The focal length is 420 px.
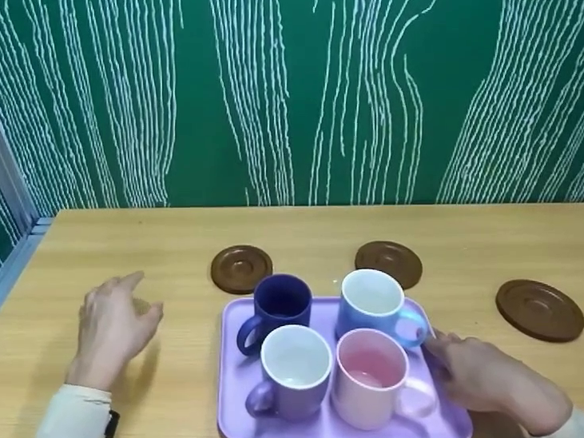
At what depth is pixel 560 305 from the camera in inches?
27.89

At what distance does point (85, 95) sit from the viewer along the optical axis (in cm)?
71.0

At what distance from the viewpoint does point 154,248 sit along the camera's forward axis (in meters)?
0.783

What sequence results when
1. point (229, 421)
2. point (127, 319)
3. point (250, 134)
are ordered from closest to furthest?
point (127, 319) < point (229, 421) < point (250, 134)

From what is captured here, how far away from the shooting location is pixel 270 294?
22.89 inches

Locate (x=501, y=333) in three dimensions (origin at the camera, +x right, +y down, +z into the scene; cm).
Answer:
(30.1, 16.5, 68.9)

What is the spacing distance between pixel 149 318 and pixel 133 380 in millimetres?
121

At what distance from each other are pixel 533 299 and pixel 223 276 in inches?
18.87

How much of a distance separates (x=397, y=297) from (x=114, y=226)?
0.550m

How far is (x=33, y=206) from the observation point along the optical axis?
2.783 ft

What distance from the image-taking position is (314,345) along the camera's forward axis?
0.514 metres

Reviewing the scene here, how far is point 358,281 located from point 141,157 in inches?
18.96

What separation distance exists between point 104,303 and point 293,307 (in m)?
0.244

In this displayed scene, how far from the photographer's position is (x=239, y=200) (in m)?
0.884

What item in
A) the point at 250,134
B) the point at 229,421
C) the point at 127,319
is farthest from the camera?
the point at 250,134

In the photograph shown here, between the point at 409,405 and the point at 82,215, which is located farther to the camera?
the point at 82,215

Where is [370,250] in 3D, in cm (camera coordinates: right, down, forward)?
(13.3, 5.4, 77.3)

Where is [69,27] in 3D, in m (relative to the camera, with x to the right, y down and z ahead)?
(-0.365, -0.315, 0.631)

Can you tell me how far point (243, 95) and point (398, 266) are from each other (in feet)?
1.307

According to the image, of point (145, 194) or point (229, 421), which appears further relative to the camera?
point (145, 194)

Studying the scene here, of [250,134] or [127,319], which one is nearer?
[127,319]

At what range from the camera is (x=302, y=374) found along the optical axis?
1.597 ft

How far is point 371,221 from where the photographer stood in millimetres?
872
